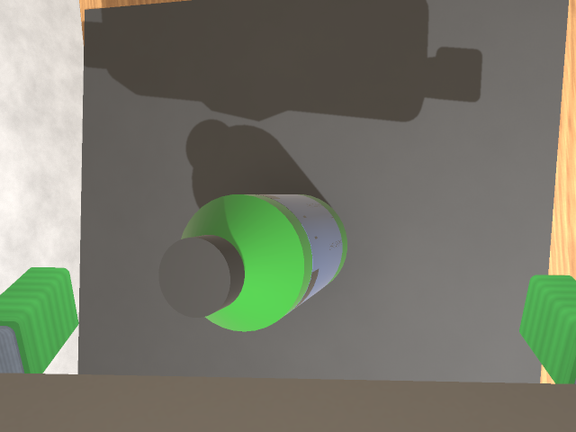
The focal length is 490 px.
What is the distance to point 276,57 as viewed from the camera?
1.007ft

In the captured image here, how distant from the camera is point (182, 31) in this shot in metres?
0.327

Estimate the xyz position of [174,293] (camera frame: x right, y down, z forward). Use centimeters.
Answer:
(-4.3, 2.9, 18.5)

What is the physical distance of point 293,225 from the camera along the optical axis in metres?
0.213

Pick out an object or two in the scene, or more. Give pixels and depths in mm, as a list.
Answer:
- bottle (253, 258): 195 mm

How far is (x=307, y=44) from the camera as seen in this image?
300 mm

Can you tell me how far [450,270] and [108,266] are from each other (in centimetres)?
23.4

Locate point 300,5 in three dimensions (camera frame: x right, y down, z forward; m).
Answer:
(0.007, -0.129, 0.301)

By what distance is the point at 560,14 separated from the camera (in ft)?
0.843

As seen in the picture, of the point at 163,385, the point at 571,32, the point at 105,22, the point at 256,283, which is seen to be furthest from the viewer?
the point at 105,22

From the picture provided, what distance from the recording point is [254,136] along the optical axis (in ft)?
1.030

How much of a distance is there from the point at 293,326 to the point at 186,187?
0.116 m

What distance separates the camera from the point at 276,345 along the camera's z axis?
1.034 feet

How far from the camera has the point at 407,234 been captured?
0.939 ft

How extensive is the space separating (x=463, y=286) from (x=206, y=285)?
16.2 cm

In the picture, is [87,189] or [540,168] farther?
[87,189]

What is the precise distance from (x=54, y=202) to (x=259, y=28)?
0.605 m

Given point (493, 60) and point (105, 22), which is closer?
point (493, 60)
